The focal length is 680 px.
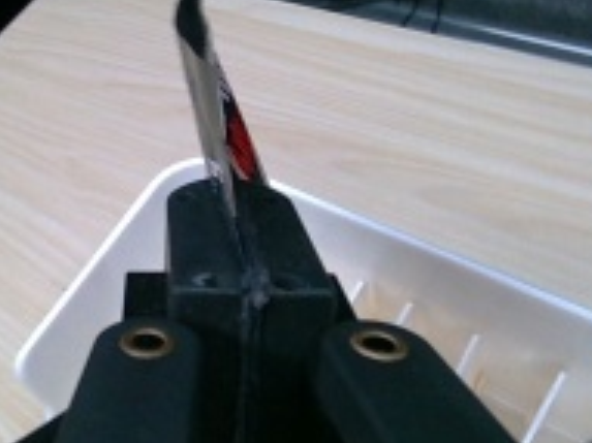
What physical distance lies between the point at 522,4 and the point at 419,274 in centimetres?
118.8

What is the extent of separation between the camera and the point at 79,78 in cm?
47.2

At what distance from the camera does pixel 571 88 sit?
40.3 centimetres

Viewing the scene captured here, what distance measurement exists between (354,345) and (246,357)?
1.4 cm

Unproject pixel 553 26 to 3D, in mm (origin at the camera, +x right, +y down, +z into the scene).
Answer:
(443, -347, 1285)

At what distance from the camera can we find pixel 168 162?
417 mm

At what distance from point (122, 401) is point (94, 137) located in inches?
15.79

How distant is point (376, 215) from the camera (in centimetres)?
37.6

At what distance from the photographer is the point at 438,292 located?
27.3 centimetres

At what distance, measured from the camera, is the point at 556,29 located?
128.2 centimetres

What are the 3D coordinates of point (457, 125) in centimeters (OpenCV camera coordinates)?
(8.7, -5.4, 40.0)

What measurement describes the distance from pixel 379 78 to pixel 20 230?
9.59 inches

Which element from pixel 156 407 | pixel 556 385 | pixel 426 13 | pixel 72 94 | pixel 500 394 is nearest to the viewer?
pixel 156 407

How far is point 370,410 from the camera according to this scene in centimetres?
6.6

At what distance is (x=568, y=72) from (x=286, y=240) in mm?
363

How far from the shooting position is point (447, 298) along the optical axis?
0.272m

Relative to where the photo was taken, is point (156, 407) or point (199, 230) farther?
point (199, 230)

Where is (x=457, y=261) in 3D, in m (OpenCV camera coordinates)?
(0.054, 0.014, 0.253)

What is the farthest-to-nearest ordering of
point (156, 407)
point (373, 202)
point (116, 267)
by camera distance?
point (373, 202) > point (116, 267) > point (156, 407)

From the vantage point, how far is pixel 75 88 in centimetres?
46.7

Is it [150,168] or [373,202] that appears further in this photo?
[150,168]

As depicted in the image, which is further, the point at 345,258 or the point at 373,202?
the point at 373,202
